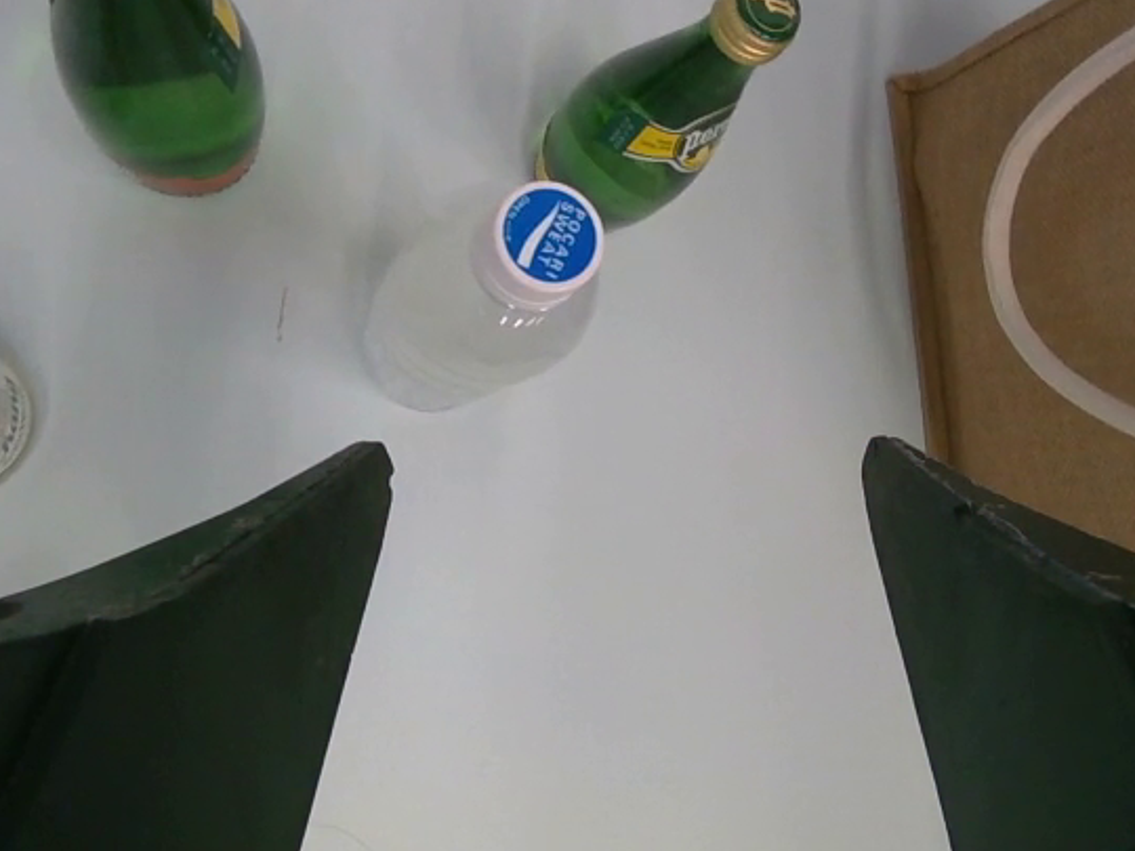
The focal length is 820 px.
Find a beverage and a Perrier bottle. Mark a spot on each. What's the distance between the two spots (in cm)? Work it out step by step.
Beverage: pixel (488, 299), depth ~ 22.3 cm
Perrier bottle: pixel (637, 129), depth ~ 32.7 cm
Offset across the image ~ 8.6 cm
Depth offset = 32.7 - 22.3 = 10.4 cm
Straight-line distance = sqrt(offset across the image**2 + depth offset**2) = sqrt(8.6**2 + 10.4**2) = 13.5 cm
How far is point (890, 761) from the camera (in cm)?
46.7
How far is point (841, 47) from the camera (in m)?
0.52
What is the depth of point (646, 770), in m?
0.41
